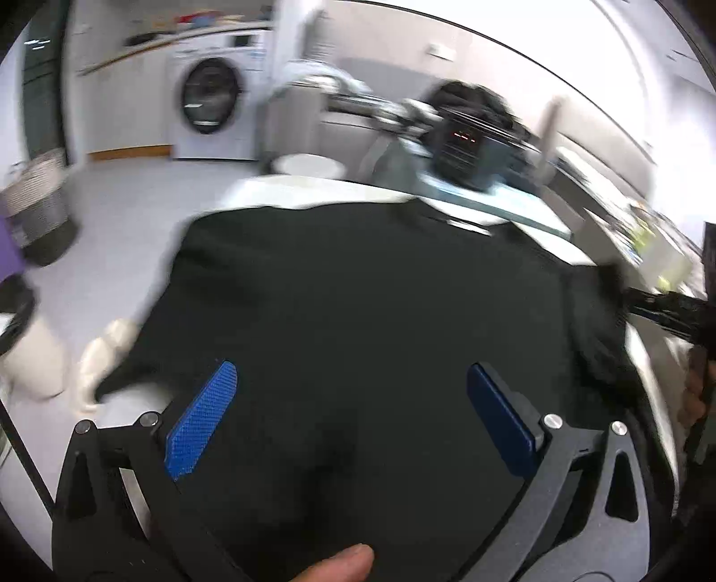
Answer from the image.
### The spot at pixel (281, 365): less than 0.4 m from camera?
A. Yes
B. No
A

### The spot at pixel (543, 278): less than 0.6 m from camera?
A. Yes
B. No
A

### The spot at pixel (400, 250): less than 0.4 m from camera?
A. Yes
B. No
A

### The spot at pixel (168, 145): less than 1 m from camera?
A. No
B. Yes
A

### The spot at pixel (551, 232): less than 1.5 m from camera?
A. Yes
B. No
A

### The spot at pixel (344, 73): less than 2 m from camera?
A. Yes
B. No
A

